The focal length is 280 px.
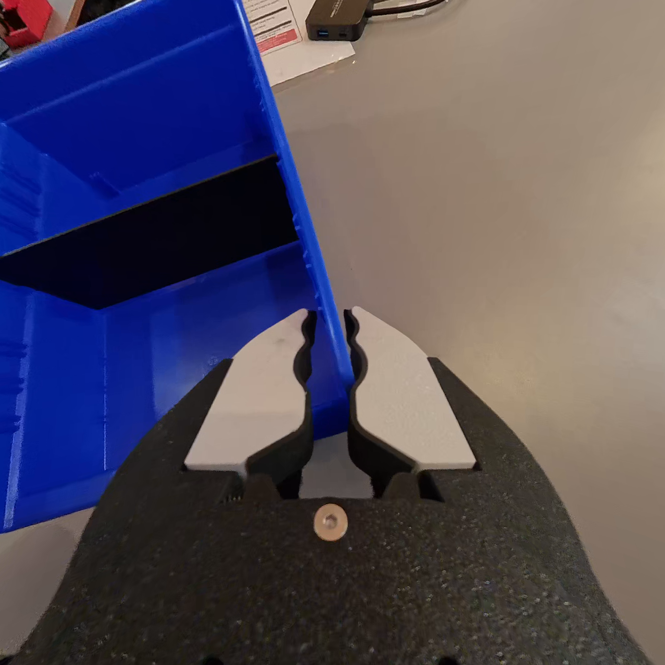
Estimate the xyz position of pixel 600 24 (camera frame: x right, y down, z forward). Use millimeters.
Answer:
(231, -266, 240)

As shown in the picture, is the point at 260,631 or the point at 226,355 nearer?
the point at 260,631

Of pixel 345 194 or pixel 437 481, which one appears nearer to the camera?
pixel 437 481

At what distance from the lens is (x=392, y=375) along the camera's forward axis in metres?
0.087

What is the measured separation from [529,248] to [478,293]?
49 millimetres

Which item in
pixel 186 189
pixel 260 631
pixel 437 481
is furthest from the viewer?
pixel 186 189

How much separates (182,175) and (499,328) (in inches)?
12.15

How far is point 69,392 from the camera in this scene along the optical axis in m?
0.197

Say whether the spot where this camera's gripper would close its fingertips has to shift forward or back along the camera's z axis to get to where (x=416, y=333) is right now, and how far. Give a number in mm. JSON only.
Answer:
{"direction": "forward", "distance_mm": 48}

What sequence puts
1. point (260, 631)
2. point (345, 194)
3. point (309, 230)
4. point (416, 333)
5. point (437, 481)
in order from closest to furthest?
1. point (260, 631)
2. point (437, 481)
3. point (309, 230)
4. point (416, 333)
5. point (345, 194)

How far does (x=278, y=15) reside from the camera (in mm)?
324

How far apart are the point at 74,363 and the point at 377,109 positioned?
1.084 ft

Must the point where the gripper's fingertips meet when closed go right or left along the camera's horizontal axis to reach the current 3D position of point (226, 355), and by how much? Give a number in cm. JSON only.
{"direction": "left", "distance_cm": 7.9}

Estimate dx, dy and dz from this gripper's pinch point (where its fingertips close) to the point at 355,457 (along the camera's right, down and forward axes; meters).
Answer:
(0.007, 0.044, -0.068)

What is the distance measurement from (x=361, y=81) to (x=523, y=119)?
0.153 meters

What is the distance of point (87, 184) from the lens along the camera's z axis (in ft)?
0.865

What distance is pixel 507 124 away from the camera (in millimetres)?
228

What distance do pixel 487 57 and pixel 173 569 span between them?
390mm

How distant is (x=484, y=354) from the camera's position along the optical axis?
18.1cm

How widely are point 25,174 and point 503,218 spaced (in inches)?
14.37

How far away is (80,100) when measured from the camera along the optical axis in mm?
214

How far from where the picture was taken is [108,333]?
0.234m

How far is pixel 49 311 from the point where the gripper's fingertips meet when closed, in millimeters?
213

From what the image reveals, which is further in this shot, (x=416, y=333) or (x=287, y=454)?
(x=416, y=333)

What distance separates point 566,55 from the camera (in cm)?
23.7

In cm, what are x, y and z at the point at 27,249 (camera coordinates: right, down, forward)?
(-18.3, -5.0, 16.7)

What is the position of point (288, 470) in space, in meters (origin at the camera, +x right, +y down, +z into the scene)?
(-0.012, 0.037, 0.074)
